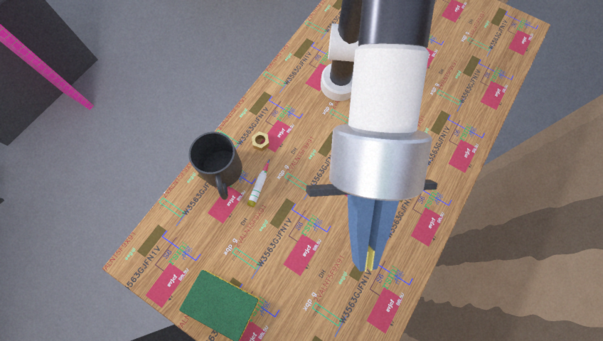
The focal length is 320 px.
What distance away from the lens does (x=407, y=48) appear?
0.197 metres

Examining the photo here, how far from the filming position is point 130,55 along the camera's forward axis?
1798 mm

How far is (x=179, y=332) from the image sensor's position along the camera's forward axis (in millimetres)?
1211

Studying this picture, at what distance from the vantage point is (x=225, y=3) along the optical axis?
1.937 metres

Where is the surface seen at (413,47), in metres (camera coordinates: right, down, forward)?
(0.070, -0.077, 0.199)

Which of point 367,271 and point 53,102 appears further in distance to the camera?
point 53,102

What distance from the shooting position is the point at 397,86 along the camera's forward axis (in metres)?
0.203

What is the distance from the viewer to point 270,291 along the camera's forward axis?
21.91 inches

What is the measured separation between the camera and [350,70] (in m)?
0.615

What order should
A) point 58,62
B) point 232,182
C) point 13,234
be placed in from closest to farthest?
1. point 232,182
2. point 13,234
3. point 58,62

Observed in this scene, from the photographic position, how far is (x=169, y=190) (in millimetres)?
612

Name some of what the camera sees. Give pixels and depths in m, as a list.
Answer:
- nut [257, 137]: 0.642 m
- sponge [220, 305]: 0.522 m
- marker [258, 186]: 0.603 m
- mug [215, 158]: 0.631 m

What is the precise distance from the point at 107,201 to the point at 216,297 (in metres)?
1.273

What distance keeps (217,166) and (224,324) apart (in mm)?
283

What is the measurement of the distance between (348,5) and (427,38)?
0.328m

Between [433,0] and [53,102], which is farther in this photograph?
[53,102]

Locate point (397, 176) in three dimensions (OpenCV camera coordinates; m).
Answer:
(0.064, 0.004, 0.210)

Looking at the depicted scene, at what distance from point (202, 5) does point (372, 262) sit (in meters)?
2.094
